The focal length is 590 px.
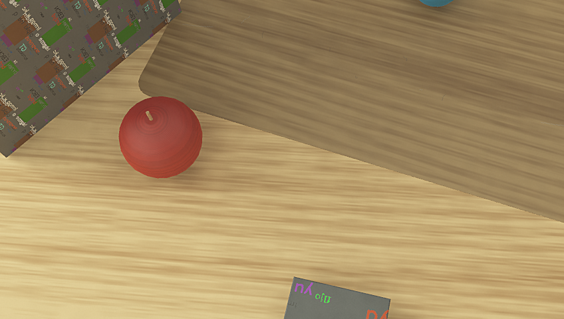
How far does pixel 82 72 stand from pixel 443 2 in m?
0.31

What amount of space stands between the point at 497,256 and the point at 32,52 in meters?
0.38

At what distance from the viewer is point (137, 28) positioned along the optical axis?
0.51 metres

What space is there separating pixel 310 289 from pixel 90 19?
0.881 feet

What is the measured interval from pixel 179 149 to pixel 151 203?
0.06 meters

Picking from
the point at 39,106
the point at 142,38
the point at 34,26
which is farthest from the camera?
the point at 142,38

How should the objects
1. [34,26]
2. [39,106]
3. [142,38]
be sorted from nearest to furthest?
[34,26] → [39,106] → [142,38]

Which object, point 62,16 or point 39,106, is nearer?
point 62,16

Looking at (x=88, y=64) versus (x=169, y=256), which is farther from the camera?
(x=88, y=64)

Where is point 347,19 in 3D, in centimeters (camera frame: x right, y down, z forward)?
(5.9, -12.6, 52.6)

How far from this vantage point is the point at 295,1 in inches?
21.19

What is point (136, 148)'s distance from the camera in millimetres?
428

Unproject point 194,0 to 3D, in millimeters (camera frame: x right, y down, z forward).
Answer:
(-82, -148, 546)

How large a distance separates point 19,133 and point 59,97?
44 millimetres

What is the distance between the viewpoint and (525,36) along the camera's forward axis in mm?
507

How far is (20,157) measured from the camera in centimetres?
48.8

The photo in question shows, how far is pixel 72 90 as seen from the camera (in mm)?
496

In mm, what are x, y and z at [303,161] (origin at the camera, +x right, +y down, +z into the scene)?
(17, 2, 471)

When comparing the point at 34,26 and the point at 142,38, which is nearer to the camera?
the point at 34,26

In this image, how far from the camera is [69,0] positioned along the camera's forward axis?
17.04 inches

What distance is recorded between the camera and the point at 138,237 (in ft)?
1.48

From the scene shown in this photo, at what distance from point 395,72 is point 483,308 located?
20.4 centimetres

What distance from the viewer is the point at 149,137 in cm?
42.4
